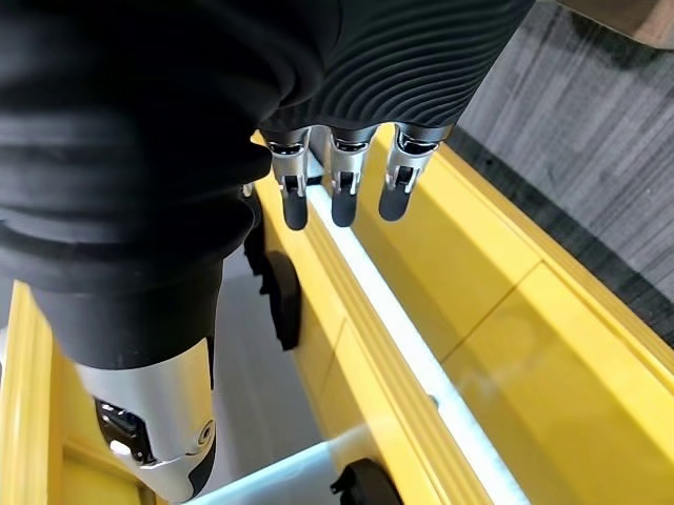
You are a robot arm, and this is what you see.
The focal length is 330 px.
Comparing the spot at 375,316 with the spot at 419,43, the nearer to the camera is the spot at 419,43.
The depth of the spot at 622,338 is 18.4 inches.
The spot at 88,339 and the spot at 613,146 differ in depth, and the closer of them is the spot at 88,339.
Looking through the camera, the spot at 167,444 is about 3.3 inches away.
